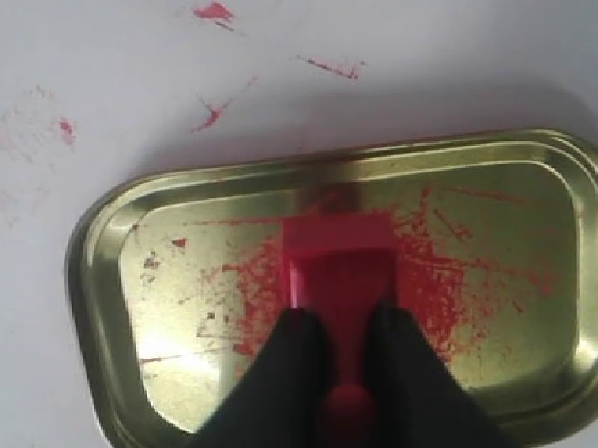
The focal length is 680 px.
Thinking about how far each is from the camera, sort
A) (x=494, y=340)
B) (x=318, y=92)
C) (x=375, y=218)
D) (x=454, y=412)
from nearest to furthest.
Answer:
(x=454, y=412) < (x=375, y=218) < (x=318, y=92) < (x=494, y=340)

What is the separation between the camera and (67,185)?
0.544 ft

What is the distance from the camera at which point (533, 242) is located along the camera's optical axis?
170 mm

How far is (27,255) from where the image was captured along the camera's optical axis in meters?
0.171

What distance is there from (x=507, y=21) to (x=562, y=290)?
0.228 feet

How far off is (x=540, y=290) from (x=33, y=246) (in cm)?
12.6

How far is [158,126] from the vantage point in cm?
16.1

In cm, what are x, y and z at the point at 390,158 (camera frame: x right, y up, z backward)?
(2.2, 1.5, -15.9)

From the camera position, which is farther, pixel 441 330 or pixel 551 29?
pixel 441 330

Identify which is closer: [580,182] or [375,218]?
[375,218]

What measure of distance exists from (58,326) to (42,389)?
0.060 feet

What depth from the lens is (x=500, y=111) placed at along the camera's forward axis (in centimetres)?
16.1

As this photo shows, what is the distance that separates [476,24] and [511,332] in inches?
3.13

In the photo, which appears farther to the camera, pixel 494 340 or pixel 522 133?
pixel 494 340

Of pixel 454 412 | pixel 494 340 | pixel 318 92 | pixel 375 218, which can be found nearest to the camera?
pixel 454 412

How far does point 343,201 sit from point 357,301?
0.172 ft

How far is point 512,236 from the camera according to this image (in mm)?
169

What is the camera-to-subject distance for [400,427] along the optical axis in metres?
0.085

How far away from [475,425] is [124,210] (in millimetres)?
106

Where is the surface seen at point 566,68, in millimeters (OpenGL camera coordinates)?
(64, 37, -158)

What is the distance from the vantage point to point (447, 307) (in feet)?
0.578

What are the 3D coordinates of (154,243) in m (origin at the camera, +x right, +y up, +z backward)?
(-0.035, -0.005, -0.170)

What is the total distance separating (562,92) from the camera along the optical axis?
6.28 inches
